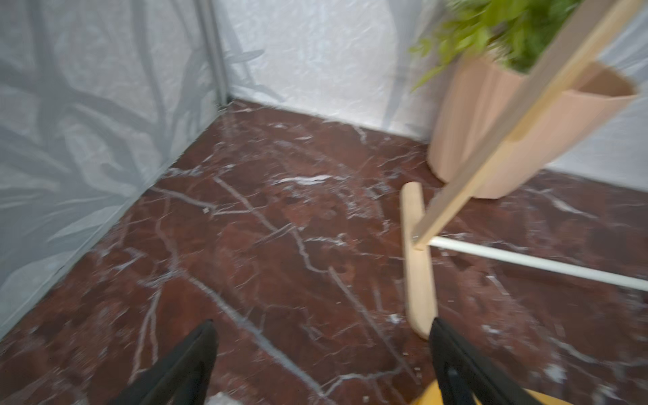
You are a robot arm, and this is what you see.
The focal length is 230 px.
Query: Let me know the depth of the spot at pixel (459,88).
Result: Roughly 32.4 cm.
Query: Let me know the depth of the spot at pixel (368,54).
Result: Roughly 44.2 cm.
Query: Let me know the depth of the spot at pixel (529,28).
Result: Roughly 26.1 cm.
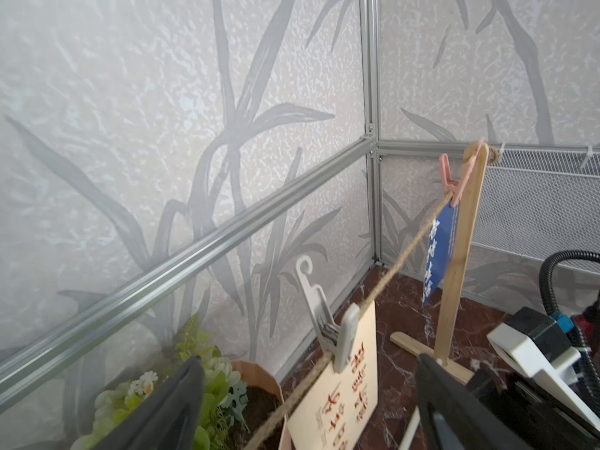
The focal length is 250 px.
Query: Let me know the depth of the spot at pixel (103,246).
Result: Roughly 31.8 cm.
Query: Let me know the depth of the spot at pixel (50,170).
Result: Roughly 27.0 cm.
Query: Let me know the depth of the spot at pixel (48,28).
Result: Roughly 24.7 cm.
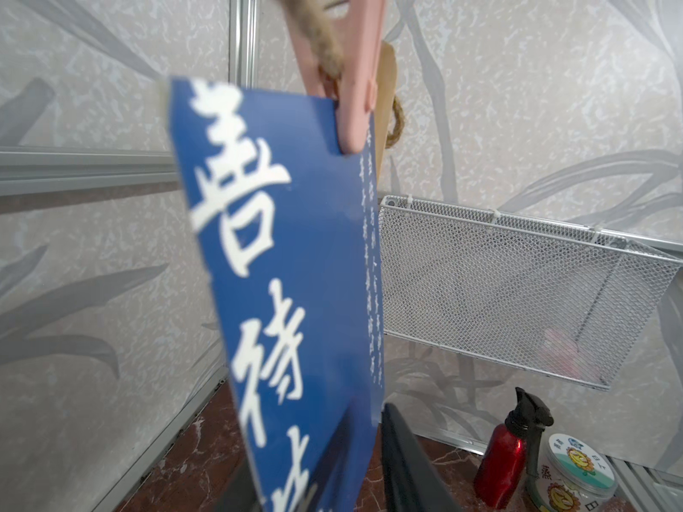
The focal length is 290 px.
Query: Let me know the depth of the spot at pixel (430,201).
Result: Roughly 45.3 cm.
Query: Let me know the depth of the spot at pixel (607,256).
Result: Roughly 41.7 cm.
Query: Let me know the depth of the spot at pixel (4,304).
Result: Roughly 23.8 cm.
